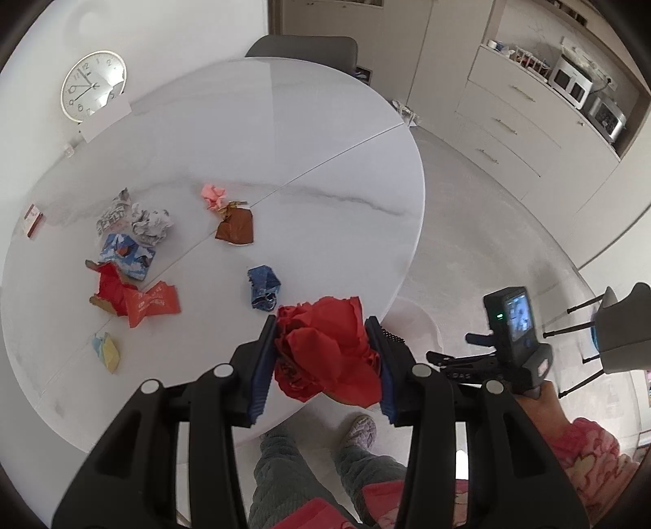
The z-distance from the camera to the round white desk at (285, 134) is 0.434 m.
Looking at the red-orange wrapper at (152, 303) and the brown packet at (236, 226), the one further back is the brown packet.
When the blue crumpled wrapper at (264, 287) and the crumpled red paper ball at (325, 350) are compared by camera distance, the farther is the blue crumpled wrapper.
The camera's distance to the pink paper wad at (213, 195) comes out to 0.333 m.
Between the spot at pixel (159, 165) and the grey newspaper ball at (150, 221), the one closer to the camera is the grey newspaper ball at (150, 221).
The image puts the spot at pixel (358, 358) at a depth of 0.095 m.
Of the spot at pixel (485, 123) and the blue printed carton at (128, 256), the one with the larger depth is the spot at pixel (485, 123).
